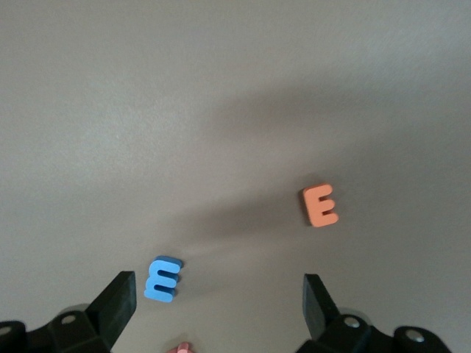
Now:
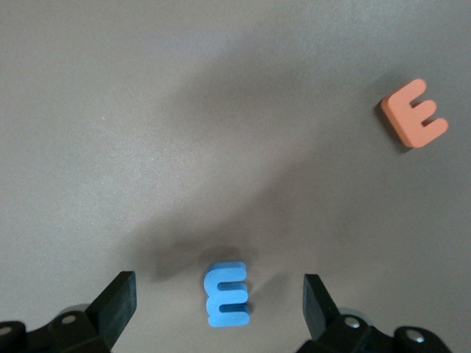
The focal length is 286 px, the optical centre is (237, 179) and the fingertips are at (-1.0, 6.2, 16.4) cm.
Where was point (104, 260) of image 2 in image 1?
[88, 230]
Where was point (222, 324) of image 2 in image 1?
[153, 297]
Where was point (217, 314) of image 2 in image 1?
[151, 289]
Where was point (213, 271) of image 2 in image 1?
[158, 261]
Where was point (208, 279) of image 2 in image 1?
[153, 265]
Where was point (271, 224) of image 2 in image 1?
[207, 242]
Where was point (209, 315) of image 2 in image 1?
[146, 288]
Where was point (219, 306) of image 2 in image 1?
[154, 285]
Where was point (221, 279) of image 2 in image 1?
[162, 268]
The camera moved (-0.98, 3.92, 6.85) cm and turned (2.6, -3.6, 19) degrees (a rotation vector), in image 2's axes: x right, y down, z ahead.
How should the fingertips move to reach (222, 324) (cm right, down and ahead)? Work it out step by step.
In image 1: (153, 297)
Lens distortion: small
Without the rotation = (153, 297) rotated by (-2.6, 3.6, -19) degrees = (215, 329)
Shift in x = 215 - 222 = -7 px, too small to triangulate
Depth ≈ 16.4 cm
Right of the camera = (x - centre x) · depth / focal length = (222 - 237) · 16.4 / 286 = -0.9 cm
Down from the camera = (y - centre y) · depth / focal length = (324 - 179) · 16.4 / 286 = 8.3 cm
From the fingertips = (right, down, depth) - fingertips = (-0.9, 8.3, 16.4) - (-1.0, 6.2, 16.4) = (0.1, 2.1, 0.0) cm
Would closing now pinch that exact spot? no
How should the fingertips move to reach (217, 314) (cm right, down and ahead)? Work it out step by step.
In image 1: (151, 289)
Lens distortion: small
Without the rotation = (151, 289) rotated by (-2.6, 3.6, -19) degrees = (211, 322)
Shift in y = 322 - 314 = 8 px, too small to triangulate
Depth ≈ 16.3 cm
Right of the camera = (x - centre x) · depth / focal length = (217 - 237) · 16.3 / 286 = -1.1 cm
Down from the camera = (y - centre y) · depth / focal length = (314 - 179) · 16.3 / 286 = 7.7 cm
From the fingertips = (right, down, depth) - fingertips = (-1.1, 7.7, 16.3) - (-1.0, 6.2, 16.4) = (-0.1, 1.5, -0.1) cm
Would closing now pinch that exact spot? maybe
